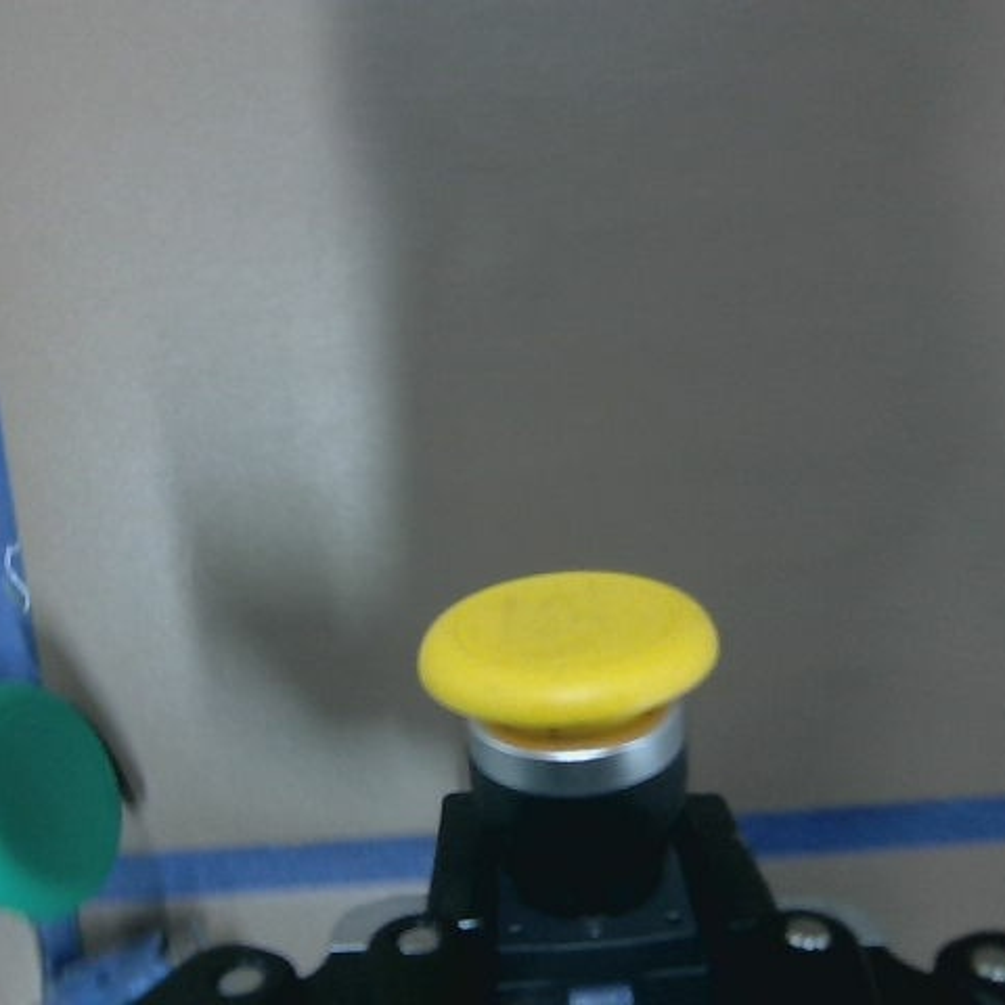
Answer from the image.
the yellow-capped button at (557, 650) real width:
0.04 m
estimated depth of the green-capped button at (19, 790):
0.15 m
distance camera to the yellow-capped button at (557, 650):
0.13 m
